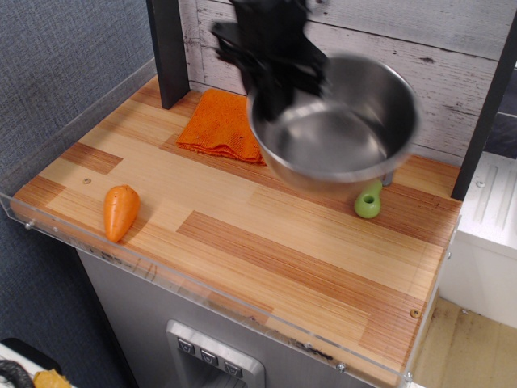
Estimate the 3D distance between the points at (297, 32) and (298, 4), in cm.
2.0
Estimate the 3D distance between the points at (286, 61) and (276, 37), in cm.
1.7
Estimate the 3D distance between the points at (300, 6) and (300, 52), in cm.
3.2
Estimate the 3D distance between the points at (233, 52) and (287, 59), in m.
0.061
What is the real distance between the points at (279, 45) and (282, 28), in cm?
1.1
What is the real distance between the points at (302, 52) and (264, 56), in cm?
2.6
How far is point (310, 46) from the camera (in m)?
0.338
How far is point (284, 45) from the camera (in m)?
0.343
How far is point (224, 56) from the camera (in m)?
0.382
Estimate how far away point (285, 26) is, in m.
0.334
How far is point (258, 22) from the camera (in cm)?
31.9
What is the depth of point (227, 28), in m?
0.365
